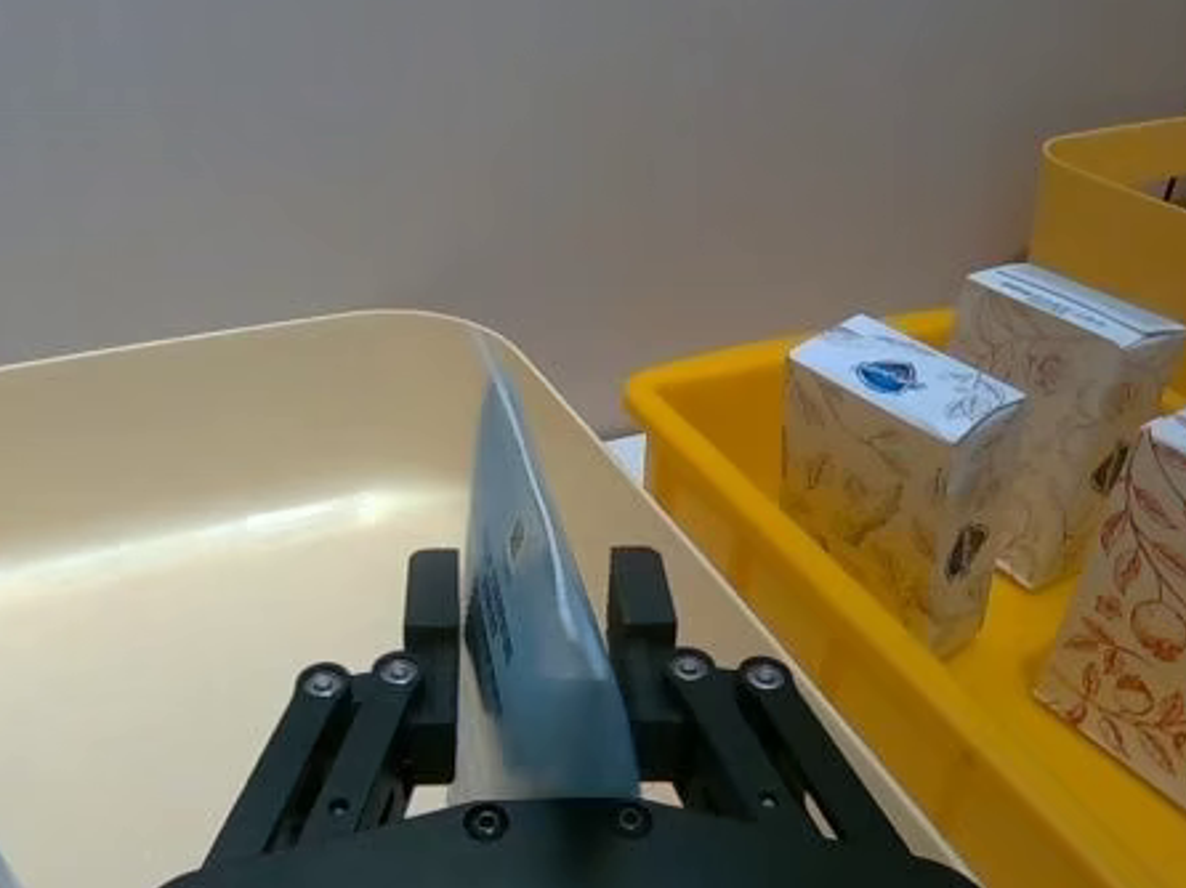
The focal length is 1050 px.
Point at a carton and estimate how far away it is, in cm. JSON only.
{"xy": [902, 434], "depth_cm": 29.1}
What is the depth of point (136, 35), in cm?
32.4
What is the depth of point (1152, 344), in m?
0.328
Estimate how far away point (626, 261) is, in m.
0.431
